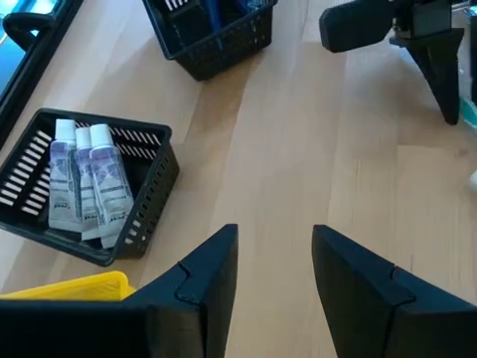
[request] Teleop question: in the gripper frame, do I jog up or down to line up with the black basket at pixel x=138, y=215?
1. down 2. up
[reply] 1.
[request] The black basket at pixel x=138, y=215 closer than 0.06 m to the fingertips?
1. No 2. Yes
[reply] 1.
